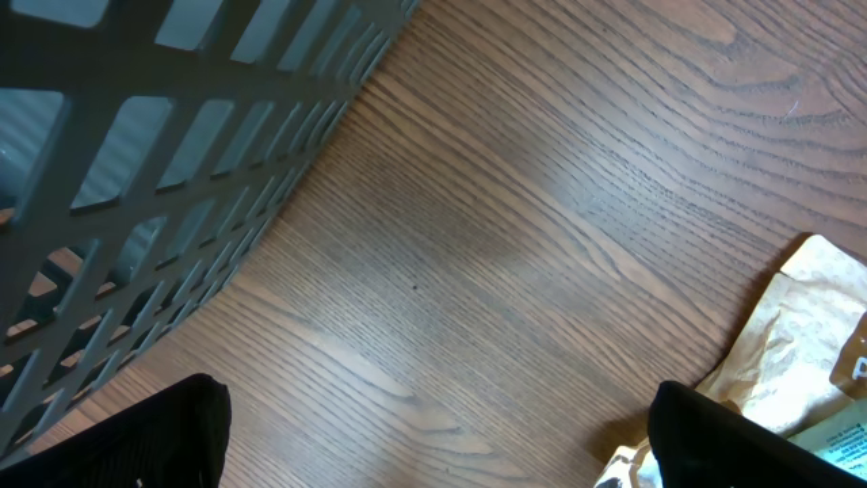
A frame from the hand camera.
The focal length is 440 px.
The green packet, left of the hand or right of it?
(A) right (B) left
A
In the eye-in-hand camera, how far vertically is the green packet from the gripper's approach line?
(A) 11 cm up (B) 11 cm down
B
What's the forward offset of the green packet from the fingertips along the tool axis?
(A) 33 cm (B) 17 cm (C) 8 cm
C
